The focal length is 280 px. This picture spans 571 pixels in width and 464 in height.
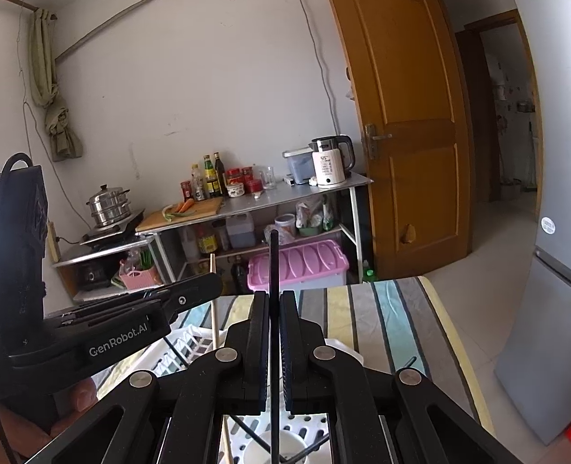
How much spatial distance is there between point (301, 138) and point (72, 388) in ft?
5.51

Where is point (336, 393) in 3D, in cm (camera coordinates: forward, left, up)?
(6.3, -1.4, -4.3)

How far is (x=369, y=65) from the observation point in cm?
118.5

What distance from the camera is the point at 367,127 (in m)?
1.30

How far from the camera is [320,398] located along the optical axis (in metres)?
0.07

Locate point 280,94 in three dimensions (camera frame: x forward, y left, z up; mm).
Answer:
(1527, 22, 830)

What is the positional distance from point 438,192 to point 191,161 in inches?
60.08

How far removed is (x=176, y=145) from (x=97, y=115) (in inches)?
24.81

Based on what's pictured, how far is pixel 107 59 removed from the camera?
4.182 feet

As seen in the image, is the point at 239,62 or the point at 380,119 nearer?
the point at 380,119

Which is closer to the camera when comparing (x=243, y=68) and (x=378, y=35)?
(x=378, y=35)

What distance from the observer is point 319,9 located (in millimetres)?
1345

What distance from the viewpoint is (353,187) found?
128.1cm

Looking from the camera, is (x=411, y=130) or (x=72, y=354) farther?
(x=411, y=130)

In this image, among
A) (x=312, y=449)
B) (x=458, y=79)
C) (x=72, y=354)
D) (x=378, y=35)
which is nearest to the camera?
(x=72, y=354)

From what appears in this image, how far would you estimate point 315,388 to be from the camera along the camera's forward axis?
0.228ft

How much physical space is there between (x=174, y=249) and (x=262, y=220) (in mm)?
567

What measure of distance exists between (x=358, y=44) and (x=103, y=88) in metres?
1.58

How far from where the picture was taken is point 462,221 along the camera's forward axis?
5.202 ft

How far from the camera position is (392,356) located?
0.38m

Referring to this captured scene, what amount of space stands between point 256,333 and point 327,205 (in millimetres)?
1602

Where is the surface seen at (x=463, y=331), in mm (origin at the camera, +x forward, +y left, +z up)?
(1143, -925, -509)

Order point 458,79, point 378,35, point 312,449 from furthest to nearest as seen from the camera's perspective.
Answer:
point 458,79, point 378,35, point 312,449
